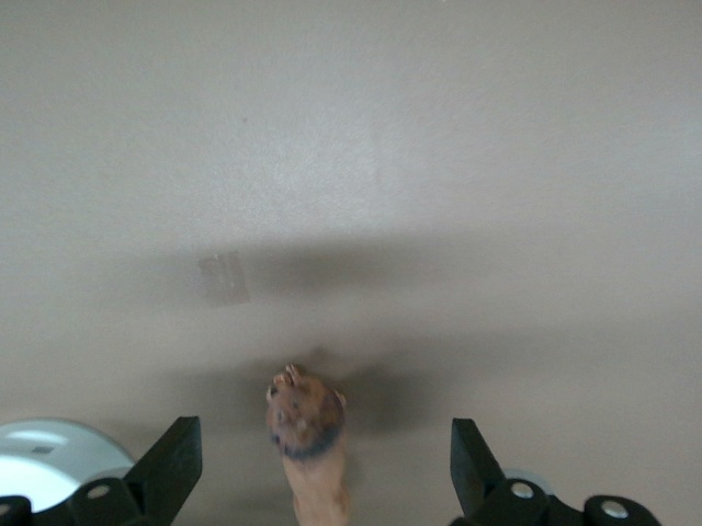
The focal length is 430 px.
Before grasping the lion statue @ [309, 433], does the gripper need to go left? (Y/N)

Y.

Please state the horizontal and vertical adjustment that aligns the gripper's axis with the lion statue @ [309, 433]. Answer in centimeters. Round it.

left by 1; down by 2

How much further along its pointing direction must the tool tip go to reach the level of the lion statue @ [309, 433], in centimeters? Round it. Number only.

4

